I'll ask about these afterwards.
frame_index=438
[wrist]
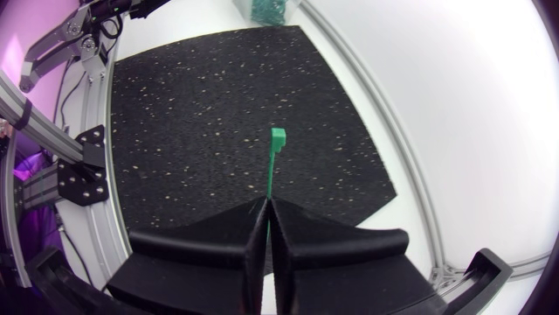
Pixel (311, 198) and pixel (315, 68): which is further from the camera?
pixel (315, 68)
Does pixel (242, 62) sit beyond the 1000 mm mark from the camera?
no
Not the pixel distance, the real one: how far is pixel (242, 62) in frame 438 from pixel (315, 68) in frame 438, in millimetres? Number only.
200
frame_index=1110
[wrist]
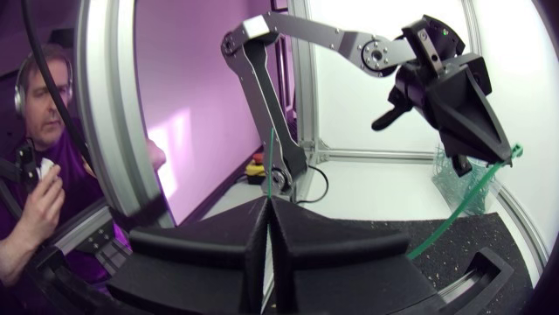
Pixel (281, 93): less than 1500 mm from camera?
no
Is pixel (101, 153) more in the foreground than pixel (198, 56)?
yes
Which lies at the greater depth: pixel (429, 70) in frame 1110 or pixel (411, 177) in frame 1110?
pixel (411, 177) in frame 1110
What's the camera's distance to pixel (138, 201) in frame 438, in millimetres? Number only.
302
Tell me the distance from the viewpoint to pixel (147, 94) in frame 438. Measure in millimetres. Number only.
379
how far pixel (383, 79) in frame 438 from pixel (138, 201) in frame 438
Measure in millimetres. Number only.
693
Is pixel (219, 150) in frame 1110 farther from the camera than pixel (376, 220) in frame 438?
yes
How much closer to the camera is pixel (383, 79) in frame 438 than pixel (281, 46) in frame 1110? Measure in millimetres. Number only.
2039
